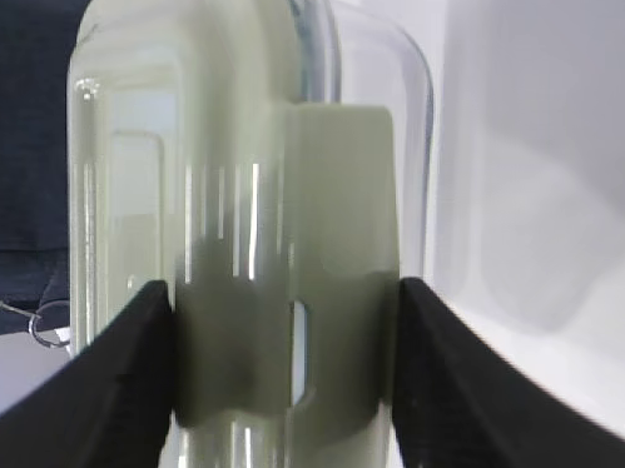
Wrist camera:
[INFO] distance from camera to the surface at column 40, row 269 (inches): 12.2
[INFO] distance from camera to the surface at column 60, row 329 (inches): 14.1
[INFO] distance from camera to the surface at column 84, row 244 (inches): 5.9
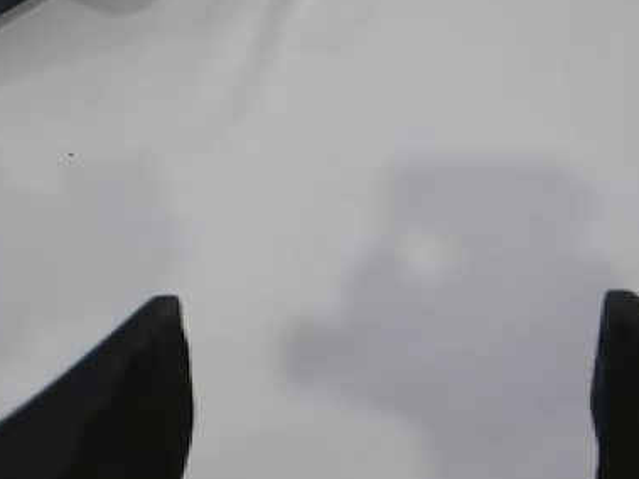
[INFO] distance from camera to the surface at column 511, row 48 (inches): 18.1
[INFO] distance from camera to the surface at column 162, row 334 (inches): 4.3
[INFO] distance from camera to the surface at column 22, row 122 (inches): 16.3
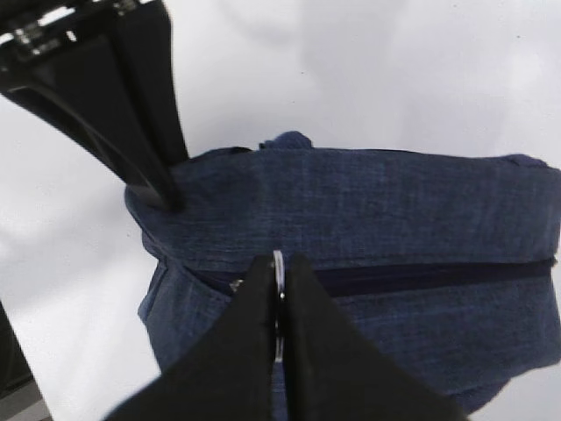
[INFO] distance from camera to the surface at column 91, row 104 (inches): 5.4
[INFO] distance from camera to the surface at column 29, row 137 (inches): 14.2
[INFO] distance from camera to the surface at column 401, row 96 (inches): 15.7
